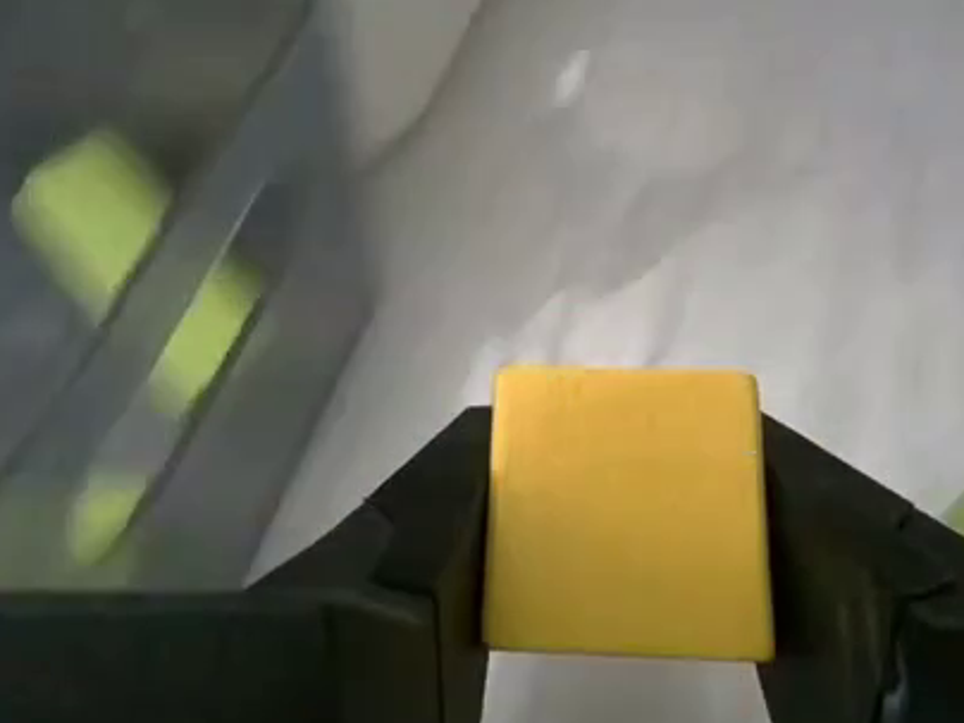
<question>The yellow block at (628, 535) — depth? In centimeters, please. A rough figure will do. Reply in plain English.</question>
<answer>The estimated depth of the yellow block at (628, 535) from the camera is 8 centimeters.</answer>
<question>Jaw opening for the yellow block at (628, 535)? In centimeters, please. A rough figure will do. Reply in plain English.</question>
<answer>From the image, the width of the yellow block at (628, 535) is estimated at 3 centimeters.</answer>
